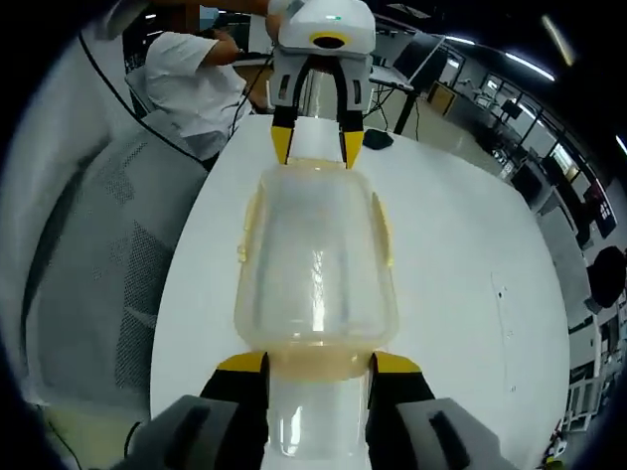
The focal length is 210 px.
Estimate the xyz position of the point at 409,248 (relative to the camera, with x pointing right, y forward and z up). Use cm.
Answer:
(15.7, 31.5, -2.1)

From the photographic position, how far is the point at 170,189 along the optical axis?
290 millimetres

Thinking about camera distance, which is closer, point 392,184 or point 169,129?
point 169,129

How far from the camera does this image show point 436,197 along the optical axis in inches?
16.07

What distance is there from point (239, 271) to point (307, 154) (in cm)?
28.0

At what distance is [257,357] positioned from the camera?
90mm

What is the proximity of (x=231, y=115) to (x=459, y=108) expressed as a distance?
4.789 metres

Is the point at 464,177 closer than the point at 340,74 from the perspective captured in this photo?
No

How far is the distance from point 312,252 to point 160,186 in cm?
27.6

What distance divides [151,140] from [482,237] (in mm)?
679

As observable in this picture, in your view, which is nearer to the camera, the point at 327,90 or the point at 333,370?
the point at 333,370

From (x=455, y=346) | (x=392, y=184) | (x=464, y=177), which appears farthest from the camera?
(x=464, y=177)

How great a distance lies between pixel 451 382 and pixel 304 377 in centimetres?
26.0

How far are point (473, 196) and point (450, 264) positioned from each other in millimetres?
298

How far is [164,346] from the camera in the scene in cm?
18.4

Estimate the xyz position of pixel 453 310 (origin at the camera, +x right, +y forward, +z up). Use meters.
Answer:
(0.223, 0.262, -0.116)

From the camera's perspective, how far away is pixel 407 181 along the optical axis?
41.8 cm

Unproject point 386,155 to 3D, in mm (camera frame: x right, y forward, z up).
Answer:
(175, 464, 196)

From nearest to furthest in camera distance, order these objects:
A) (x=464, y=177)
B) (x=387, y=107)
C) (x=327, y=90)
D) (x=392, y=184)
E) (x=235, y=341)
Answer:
1. (x=235, y=341)
2. (x=392, y=184)
3. (x=464, y=177)
4. (x=327, y=90)
5. (x=387, y=107)

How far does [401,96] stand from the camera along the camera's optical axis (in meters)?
3.027

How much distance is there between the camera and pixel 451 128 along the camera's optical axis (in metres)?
3.006

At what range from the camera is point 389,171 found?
16.77 inches

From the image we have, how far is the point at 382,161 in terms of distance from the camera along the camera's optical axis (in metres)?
0.444
